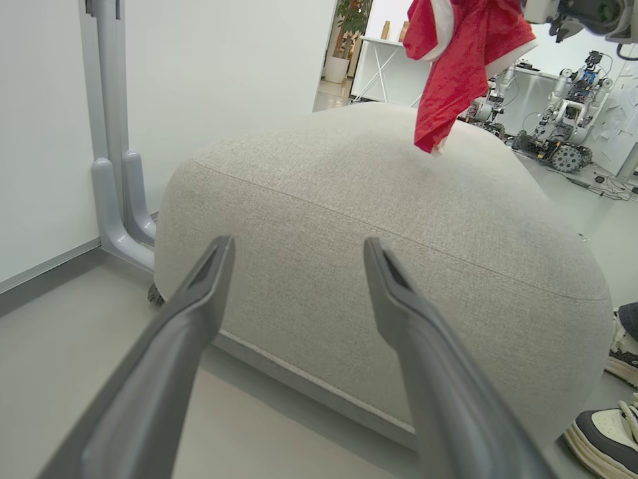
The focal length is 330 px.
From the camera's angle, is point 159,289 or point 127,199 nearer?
point 159,289

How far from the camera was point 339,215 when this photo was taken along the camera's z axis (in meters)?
0.367

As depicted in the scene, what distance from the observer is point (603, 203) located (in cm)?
235.6

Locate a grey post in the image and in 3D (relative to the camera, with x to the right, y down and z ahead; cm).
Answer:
[113,153], at (-40.5, -17.1, 60.3)

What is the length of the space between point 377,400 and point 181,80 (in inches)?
28.82

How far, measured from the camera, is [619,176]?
2.736 m

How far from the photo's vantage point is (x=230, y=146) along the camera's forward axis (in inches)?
17.81

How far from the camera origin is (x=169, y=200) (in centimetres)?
43.5

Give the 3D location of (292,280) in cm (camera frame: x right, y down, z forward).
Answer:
(-3.1, 4.8, 37.8)

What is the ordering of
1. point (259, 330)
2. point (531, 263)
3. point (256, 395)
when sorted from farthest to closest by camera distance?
point (256, 395) > point (259, 330) > point (531, 263)

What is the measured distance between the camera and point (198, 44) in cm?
70.0

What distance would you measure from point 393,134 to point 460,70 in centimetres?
15.4

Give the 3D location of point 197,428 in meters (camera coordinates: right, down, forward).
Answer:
(-0.174, 0.272, 0.435)

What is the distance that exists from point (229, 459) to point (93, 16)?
704 millimetres

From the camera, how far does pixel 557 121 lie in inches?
116.55

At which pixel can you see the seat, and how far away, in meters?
(368, 219), 0.363 meters

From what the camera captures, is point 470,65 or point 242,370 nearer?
point 470,65

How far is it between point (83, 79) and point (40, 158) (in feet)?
0.488

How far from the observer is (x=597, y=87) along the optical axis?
9.454 ft
